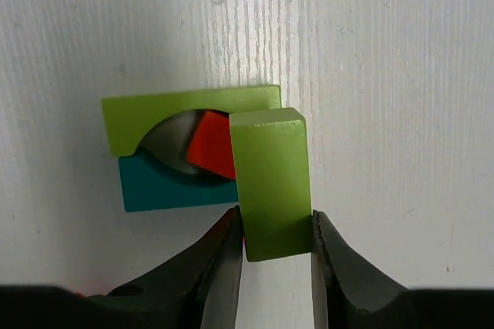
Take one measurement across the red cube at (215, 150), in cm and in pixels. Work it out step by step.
Physical size ~ 2.6 cm
Endpoints: (208, 171), (228, 116)
Apparent size = sqrt((228 - 208)**2 + (171 - 116)**2) = 59 px
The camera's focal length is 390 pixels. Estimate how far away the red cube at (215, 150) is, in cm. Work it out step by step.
Depth = focal length * physical size / apparent size = 390 * 2.6 / 59 = 17.2 cm
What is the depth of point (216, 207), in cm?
20.6
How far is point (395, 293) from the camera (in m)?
0.07
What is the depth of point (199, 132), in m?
0.17
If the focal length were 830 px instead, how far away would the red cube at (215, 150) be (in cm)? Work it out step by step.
Depth = focal length * physical size / apparent size = 830 * 2.6 / 59 = 36.6 cm
